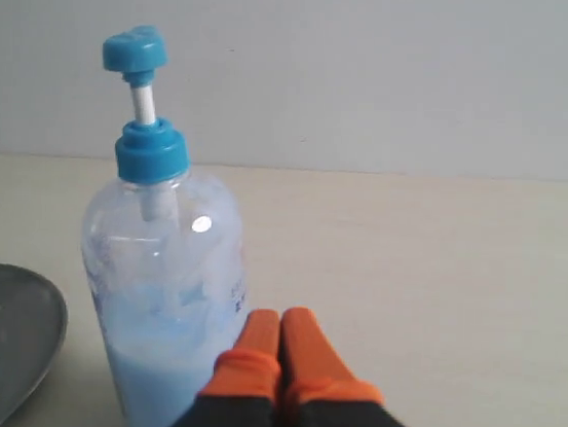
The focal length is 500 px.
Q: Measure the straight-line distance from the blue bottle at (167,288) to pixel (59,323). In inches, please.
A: 9.4
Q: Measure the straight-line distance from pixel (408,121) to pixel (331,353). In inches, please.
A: 23.8
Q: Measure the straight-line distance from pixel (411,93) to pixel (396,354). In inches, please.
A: 13.9
